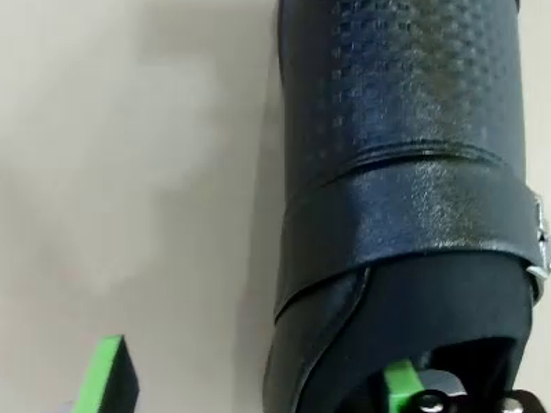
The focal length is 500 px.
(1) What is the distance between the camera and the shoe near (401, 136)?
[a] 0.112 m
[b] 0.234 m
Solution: a
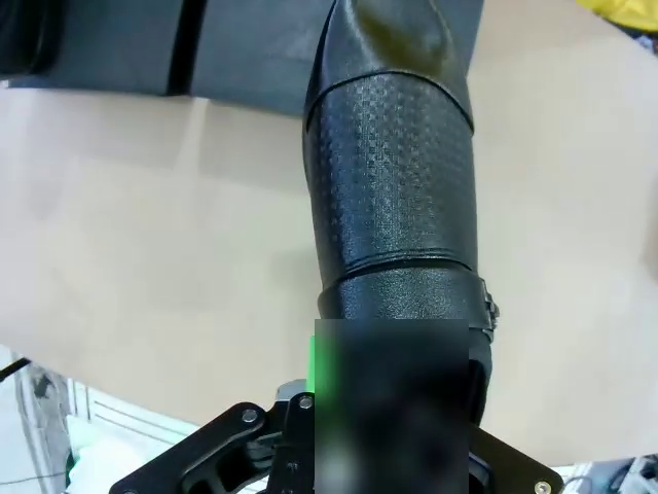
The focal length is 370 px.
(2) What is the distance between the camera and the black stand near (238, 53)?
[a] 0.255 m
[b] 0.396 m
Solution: a
